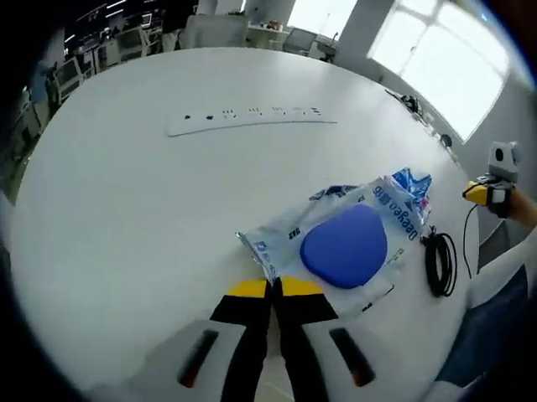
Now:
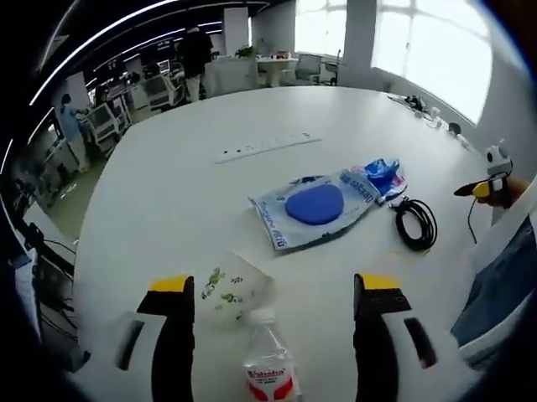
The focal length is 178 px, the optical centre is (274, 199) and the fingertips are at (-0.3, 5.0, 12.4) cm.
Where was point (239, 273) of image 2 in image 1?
out of view
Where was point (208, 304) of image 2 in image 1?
out of view
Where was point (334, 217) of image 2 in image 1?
[376, 269]
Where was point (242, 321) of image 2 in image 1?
out of view
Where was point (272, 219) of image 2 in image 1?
[280, 278]
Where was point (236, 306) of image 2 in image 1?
out of view
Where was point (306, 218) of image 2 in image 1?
[338, 275]
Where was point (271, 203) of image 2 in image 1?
[278, 244]
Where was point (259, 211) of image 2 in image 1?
[259, 262]
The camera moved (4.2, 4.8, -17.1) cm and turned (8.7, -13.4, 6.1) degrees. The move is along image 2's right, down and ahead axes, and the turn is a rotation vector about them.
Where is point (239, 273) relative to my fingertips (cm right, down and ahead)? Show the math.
Same point in image 1: out of view, so can't triangulate
Estimated depth ≈ 17.1 cm
Right of the camera ≈ -3.6 cm
Down from the camera ≈ 7.8 cm
From the fingertips = (right, down, depth) - fingertips = (-3.6, 7.8, 17.1) - (-0.3, 5.0, 12.4) = (-3.3, 2.8, 4.7) cm
Between the fingers? no
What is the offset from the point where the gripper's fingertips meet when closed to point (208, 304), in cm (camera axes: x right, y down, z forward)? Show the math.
Same point in image 1: out of view, so can't triangulate
Estimated depth ≈ 15.5 cm
Right of the camera ≈ -7.0 cm
Down from the camera ≈ 11.2 cm
From the fingertips = (right, down, depth) - fingertips = (-7.0, 11.2, 15.5) - (-0.3, 5.0, 12.4) = (-6.7, 6.2, 3.1) cm
Between the fingers? no
